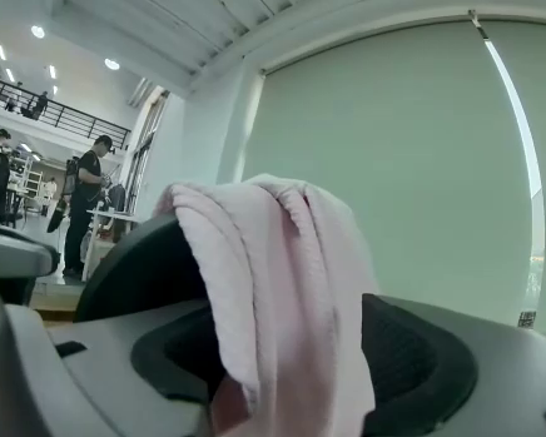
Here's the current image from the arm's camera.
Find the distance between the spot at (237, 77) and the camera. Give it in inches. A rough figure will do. 58
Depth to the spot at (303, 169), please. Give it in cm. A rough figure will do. 114
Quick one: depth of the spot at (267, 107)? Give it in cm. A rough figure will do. 145
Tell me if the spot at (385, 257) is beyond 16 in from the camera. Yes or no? yes
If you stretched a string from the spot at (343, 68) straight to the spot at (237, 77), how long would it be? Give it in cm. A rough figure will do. 98
